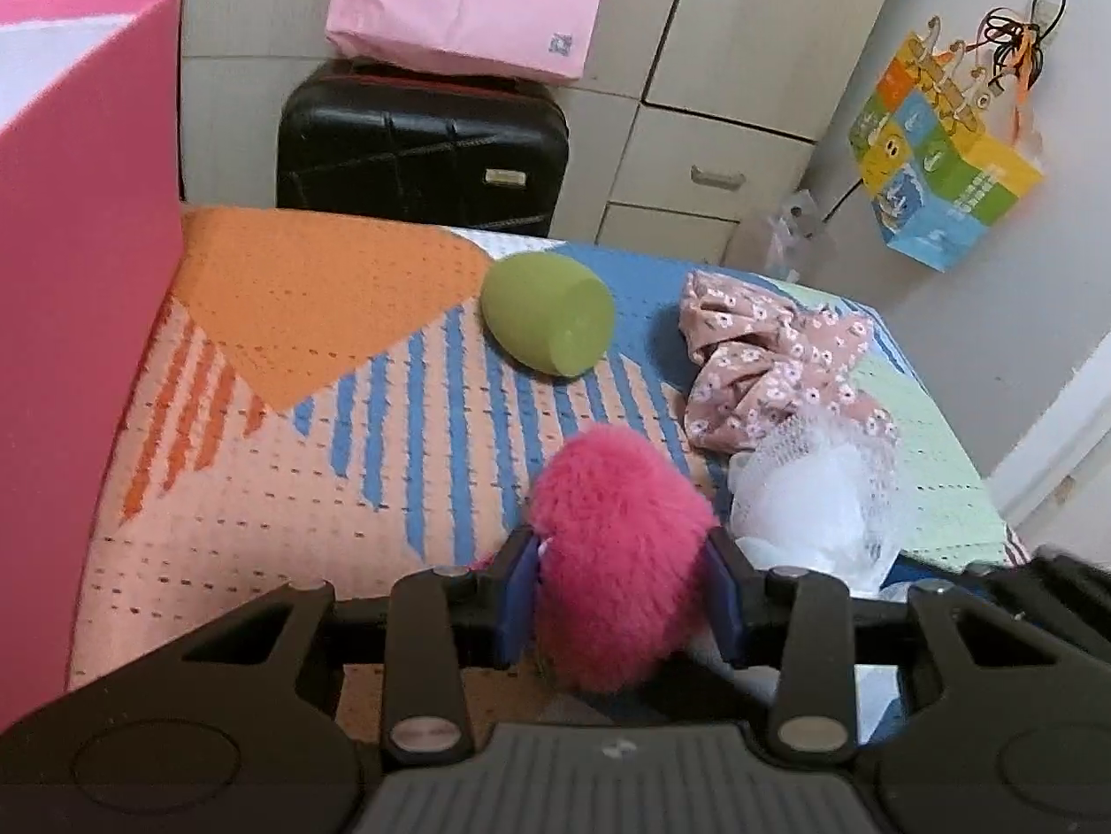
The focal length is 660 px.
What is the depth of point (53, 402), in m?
0.114
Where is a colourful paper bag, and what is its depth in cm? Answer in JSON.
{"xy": [944, 171], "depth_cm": 65.8}
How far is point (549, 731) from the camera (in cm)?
5.9
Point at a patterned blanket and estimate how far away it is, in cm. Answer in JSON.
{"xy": [298, 445], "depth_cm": 18.3}
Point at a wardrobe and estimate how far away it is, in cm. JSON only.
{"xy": [740, 20], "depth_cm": 87.8}
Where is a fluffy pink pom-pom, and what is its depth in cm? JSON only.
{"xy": [621, 534], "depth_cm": 14.3}
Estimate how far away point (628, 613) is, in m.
0.136
